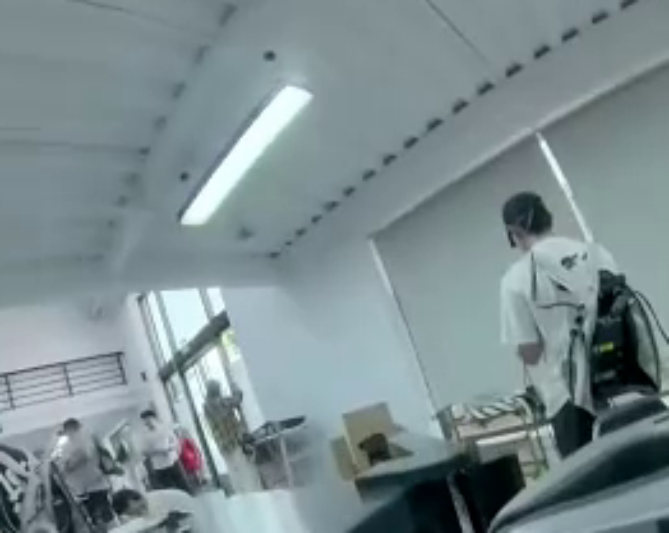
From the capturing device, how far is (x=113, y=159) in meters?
2.494

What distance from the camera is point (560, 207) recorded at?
3103 millimetres

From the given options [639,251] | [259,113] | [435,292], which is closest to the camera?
[259,113]

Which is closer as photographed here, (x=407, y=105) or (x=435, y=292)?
(x=407, y=105)

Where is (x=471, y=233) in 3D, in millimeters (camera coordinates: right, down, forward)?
(1219, -336, 3534)

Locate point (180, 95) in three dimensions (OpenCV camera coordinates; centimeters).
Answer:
(-87.8, -105.1, 228.0)

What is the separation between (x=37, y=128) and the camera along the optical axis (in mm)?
1968

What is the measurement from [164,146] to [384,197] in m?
2.159

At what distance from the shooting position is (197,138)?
2692 millimetres

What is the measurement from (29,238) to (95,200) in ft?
2.104

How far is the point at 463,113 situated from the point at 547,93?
720mm

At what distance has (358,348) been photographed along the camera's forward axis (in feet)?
13.609

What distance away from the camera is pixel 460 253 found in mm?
3593

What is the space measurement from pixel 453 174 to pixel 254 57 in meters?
2.006

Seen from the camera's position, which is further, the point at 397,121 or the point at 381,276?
the point at 381,276

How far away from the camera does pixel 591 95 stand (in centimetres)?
283.3

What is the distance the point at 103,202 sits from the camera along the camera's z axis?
9.196ft

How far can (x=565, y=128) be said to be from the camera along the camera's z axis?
3.102 metres

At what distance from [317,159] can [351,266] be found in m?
1.226

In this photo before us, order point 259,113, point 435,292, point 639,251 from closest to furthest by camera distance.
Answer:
point 259,113
point 639,251
point 435,292

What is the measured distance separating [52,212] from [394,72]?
260.1cm

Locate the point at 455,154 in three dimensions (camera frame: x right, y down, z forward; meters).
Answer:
(1.053, -1.025, 3.524)

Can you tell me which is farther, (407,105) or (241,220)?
(241,220)
